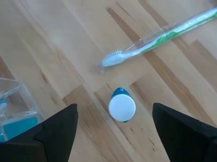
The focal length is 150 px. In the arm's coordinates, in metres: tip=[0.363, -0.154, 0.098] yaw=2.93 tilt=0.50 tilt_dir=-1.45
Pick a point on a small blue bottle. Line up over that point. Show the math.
Small blue bottle: at (121, 107)
Where the gripper would land: (119, 107)
Gap right in the picture ≈ 0.002 m
Gap up in the picture ≈ 0.000 m
Picture right, in the arm's axes = (cos(yaw), sin(yaw)) = (cos(2.93), sin(2.93)) = (-0.978, 0.210)
Picture up, in the arm's axes = (-sin(yaw), cos(yaw)) = (-0.210, -0.978)
Move = gap right × picture right + gap up × picture up = 0.002 × (-0.978, 0.210) + 0.000 × (-0.210, -0.978) = (-0.002, 0.000) m
Goal = tip + move = (0.363, -0.154) + (-0.002, 0.000) = (0.361, -0.154) m
Length of the move = √((-0.002)² + 0.000²) = 0.002 m
Already lined up (within 0.02 m)? 0.002 < 0.02, so yes
